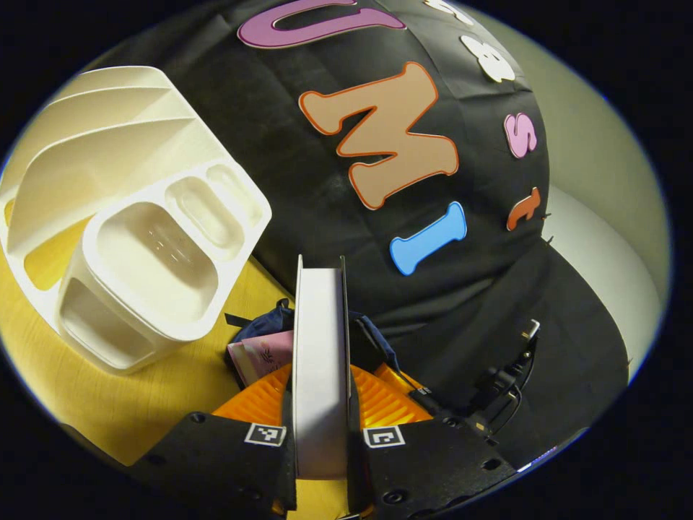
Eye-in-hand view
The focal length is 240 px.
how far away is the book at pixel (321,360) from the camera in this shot It's roughly 11.9 cm from the lens.
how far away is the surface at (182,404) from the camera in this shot It's roughly 16.3 cm from the lens.
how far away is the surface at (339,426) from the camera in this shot It's roughly 8.9 cm from the lens.
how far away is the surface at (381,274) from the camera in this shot It's roughly 69.0 cm from the lens.
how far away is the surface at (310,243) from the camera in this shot It's roughly 56.7 cm from the lens.
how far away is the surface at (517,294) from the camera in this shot It's roughly 72.8 cm from the lens.
